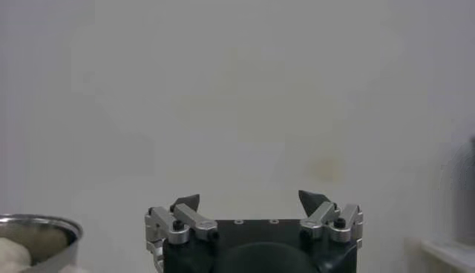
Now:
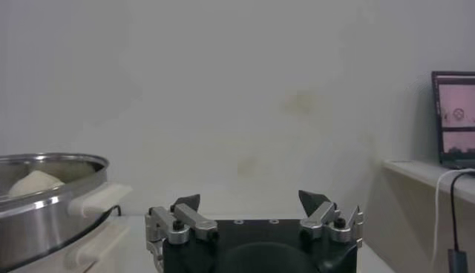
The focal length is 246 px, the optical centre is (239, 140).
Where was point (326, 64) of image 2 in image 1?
[346, 125]
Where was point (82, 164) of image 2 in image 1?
[55, 231]
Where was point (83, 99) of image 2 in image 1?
[82, 150]
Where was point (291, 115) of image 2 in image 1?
[307, 180]
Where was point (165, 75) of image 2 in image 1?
[170, 129]
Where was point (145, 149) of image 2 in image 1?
[139, 209]
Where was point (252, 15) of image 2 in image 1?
[266, 72]
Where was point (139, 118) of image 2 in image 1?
[138, 174]
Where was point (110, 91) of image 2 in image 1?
[111, 144]
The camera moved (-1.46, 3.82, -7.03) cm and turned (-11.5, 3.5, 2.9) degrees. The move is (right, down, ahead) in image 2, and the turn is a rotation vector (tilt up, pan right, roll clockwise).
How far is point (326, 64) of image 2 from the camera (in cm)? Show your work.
Same point in image 1: (346, 125)
Lens distortion: small
Corrected for the turn = (346, 125) rotated by (11.5, -3.5, -2.9) degrees = (330, 70)
Shift in y = 70 - 64 = 6 px, too small to triangulate
Depth ≈ 66.9 cm
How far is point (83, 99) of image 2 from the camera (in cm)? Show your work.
Same point in image 1: (82, 150)
Lens distortion: small
Corrected for the turn = (82, 150) rotated by (11.5, -3.5, -2.9) degrees = (58, 108)
Shift in x = 58 - 83 = -25 px
Pixels from centre = 58 - 239 = -181 px
Depth = (focal length * move right - pixels from centre * move ahead) / shift = (246 * (-1.46) - (-181) * (-7.03)) / (-25) = (-359.16 - 1272.43) / (-25) = -1631.59 / (-25) = 65.3 cm
